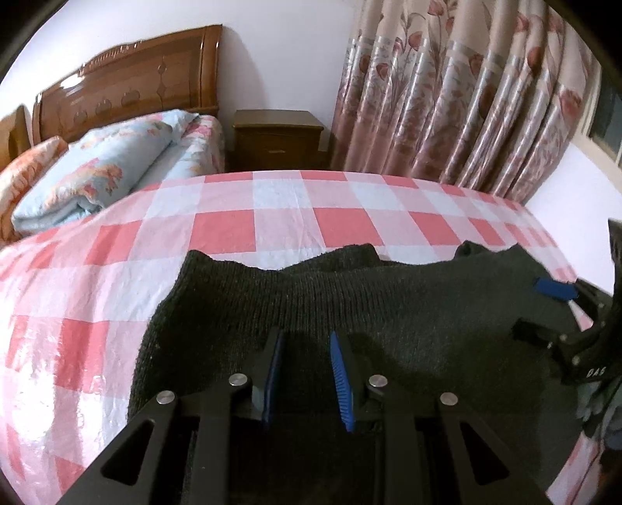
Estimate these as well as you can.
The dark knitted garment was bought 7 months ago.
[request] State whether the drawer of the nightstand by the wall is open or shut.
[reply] Shut
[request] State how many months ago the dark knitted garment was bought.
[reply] The dark knitted garment was bought 7 months ago.
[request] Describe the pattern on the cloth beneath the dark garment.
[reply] It has a pink and white checked pattern.
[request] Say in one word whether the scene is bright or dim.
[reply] Bright
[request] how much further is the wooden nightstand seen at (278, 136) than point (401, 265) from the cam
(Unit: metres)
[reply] It's 0.921m farther away.
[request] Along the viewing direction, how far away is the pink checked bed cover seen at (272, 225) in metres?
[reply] 0.205m.
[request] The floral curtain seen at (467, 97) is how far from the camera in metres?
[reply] Estimated at 0.439m.
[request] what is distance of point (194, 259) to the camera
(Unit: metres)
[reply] Looks like 0.130m.
